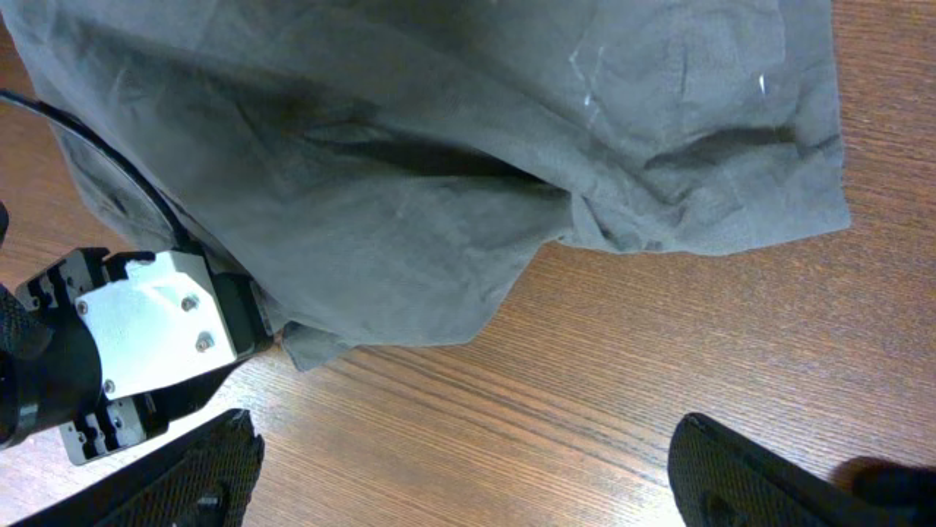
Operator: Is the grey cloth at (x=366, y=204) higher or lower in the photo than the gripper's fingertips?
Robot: Higher.
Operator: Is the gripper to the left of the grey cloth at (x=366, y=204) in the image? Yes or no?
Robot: No.
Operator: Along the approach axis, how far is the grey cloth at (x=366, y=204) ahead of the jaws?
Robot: Around 0.166 meters.
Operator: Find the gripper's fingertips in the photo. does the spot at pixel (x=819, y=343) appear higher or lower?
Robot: Higher.
